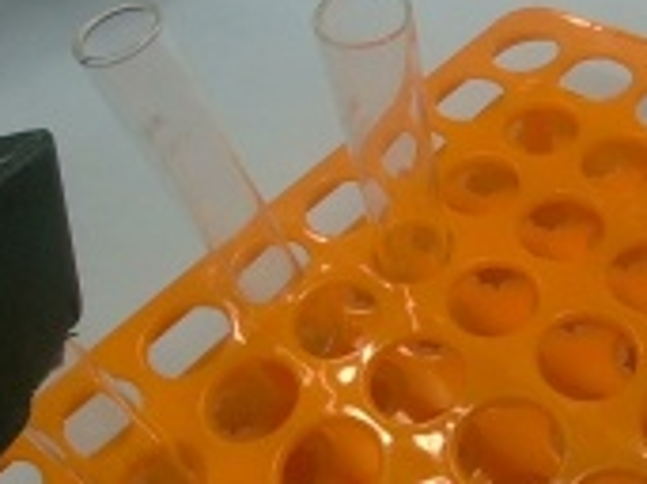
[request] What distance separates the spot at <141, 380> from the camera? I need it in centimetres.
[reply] The camera is 17.2 centimetres from the spot at <141, 380>.
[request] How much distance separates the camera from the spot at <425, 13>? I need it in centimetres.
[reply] Close to 31.7 centimetres.
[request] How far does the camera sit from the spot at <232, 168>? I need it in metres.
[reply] I'd estimate 0.159 metres.
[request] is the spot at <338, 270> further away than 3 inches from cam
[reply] yes
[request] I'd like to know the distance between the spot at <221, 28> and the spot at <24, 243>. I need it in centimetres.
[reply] Best guess: 27.8 centimetres.
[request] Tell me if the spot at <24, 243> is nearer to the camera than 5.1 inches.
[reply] yes
